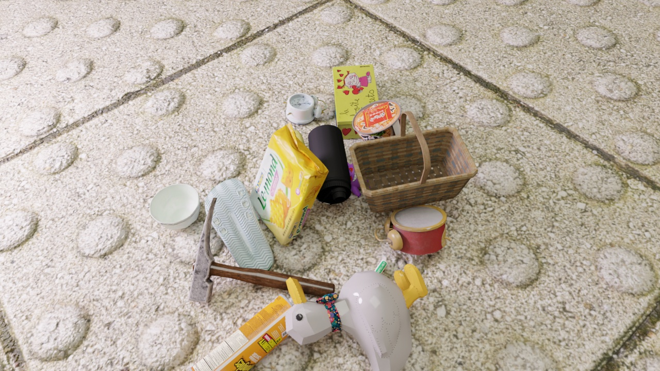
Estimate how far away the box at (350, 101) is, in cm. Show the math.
Edges: (351, 65), (357, 138)
Real span across the view ≈ 20.1 cm
Span in the image = sqrt((357 - 351)^2 + (138 - 65)^2) = 73 px
Focal length ≈ 470 px
Distance from the camera = focal length * real span / span in the image = 470 * 20.1 / 73 = 129.4 cm
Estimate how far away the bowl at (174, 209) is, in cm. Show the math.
Edges: (149, 206), (200, 206)
Real span across the view ≈ 11.9 cm
Span in the image = 200 - 149 = 51 px
Distance from the camera = focal length * real span / span in the image = 470 * 11.9 / 51 = 109.7 cm
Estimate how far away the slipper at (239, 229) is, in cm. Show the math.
Edges: (226, 179), (264, 269)
Real span across the view ≈ 22.2 cm
Span in the image = sqrt((264 - 226)^2 + (269 - 179)^2) = 98 px
Distance from the camera = focal length * real span / span in the image = 470 * 22.2 / 98 = 106.5 cm
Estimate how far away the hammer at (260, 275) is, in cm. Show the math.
Edges: (211, 200), (334, 290)
Real span across the view ≈ 32.0 cm
Span in the image = sqrt((334 - 211)^2 + (290 - 200)^2) = 152 px
Distance from the camera = focal length * real span / span in the image = 470 * 32.0 / 152 = 98.9 cm
